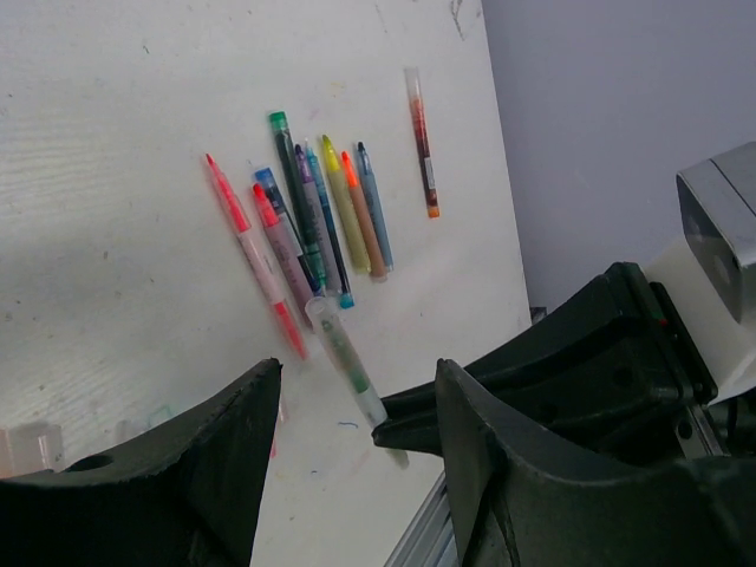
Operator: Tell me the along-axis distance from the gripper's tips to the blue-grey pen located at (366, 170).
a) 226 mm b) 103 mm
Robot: a)
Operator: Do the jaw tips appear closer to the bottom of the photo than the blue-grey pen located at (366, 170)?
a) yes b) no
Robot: a)
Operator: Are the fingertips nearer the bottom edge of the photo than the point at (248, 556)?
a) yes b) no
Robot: b)
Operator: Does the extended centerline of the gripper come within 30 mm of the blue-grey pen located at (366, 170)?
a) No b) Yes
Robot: a)
